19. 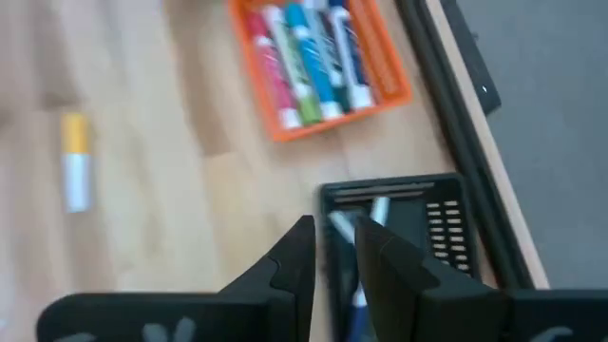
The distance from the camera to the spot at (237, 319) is 3.6 cm.
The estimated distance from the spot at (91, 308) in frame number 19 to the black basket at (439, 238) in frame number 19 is 26.4 cm.
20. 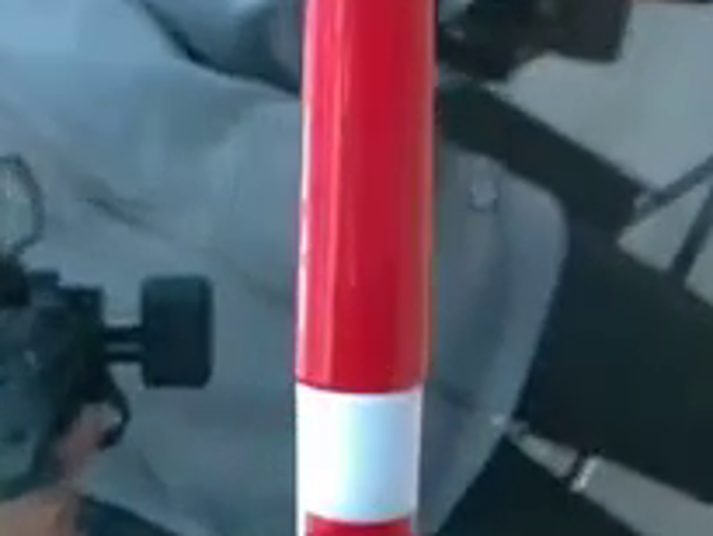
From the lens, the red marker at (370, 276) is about 9.2 cm away.
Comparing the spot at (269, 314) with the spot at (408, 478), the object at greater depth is the spot at (269, 314).
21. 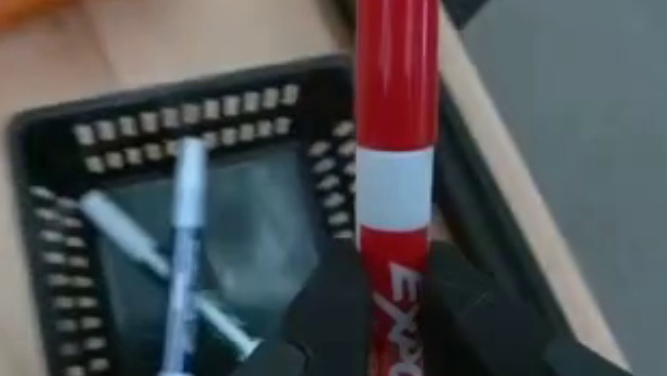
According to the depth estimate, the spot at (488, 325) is 7.8 cm from the camera.
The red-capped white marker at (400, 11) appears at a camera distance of 8.9 cm.
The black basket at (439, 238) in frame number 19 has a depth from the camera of 25.7 cm.
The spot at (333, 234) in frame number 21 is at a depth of 26.8 cm.
